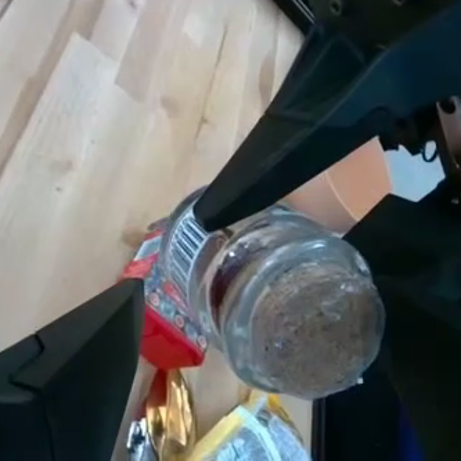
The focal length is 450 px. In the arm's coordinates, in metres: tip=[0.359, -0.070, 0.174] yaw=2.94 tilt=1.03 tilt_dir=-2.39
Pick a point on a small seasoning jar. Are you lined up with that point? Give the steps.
Small seasoning jar: at (272, 278)
Going straight down, the gripper lands at: (259, 294)
Gap right in the image ≈ -0.015 m, ignoring height (the point only appears right of the landing spot because of the viewpoint)
Gap up in the image ≈ -0.003 m
Image right, in the arm's axes = (cos(yaw), sin(yaw)) = (cos(2.94), sin(2.94)) = (-0.980, 0.200)
Image up, in the arm's axes = (-sin(yaw), cos(yaw)) = (-0.200, -0.980)
Move = gap right × image right + gap up × image up = -0.015 × (-0.980, 0.200) + (-0.003) × (-0.200, -0.980) = (0.015, 0.000) m
New position = tip + move = (0.359, -0.070) + (0.015, 0.000) = (0.374, -0.070) m
Distance to move = √(0.015² + 0.000²) = 0.015 m
Lined up (within 0.02 m)? 0.015 < 0.02, so yes
